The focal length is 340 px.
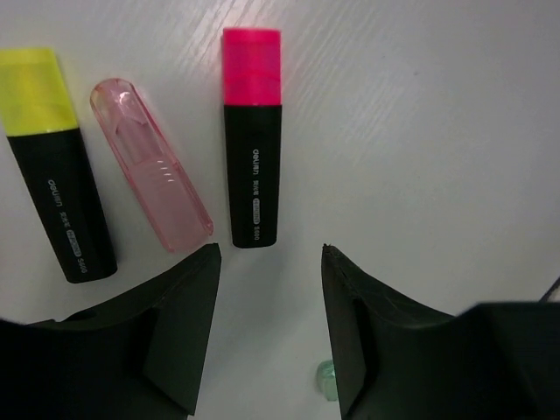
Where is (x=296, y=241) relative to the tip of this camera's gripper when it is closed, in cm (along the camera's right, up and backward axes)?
(1.4, 0.1, -4.8)

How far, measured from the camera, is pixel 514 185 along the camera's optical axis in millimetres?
222

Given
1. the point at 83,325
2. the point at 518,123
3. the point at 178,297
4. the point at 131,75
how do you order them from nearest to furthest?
1. the point at 83,325
2. the point at 178,297
3. the point at 131,75
4. the point at 518,123

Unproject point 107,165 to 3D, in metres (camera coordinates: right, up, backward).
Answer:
(-0.084, 0.021, -0.162)

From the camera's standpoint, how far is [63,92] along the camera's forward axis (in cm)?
14.2

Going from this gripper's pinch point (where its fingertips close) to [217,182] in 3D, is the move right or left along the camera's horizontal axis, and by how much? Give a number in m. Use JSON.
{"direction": "left", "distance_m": 0.027}

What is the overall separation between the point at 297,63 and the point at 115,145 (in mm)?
94

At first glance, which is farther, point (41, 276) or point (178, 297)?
point (41, 276)

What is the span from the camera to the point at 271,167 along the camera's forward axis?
0.554ft

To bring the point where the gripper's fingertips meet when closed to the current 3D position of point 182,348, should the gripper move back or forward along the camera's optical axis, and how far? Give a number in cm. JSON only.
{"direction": "back", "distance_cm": 4.9}

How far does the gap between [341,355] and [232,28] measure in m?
0.139

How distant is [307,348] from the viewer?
0.223 metres

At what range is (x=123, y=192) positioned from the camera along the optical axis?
0.168m

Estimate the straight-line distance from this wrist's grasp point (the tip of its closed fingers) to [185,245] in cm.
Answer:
5.1

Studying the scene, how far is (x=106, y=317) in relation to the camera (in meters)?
0.072

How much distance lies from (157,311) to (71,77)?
0.123 meters

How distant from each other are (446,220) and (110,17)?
0.694 feet

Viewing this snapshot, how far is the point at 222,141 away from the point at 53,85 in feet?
0.240

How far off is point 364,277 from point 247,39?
0.367ft

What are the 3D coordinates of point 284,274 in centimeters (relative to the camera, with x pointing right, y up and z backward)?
(0.1, -3.8, -20.3)

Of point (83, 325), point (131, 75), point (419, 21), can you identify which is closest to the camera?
point (83, 325)

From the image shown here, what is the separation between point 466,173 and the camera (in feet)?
0.690

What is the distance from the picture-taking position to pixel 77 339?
0.164ft

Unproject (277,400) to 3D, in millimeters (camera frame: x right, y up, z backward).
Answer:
(-4, -129, -232)

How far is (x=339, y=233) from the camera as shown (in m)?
0.203

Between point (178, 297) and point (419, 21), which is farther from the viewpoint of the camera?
point (419, 21)

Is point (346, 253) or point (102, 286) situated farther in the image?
point (346, 253)
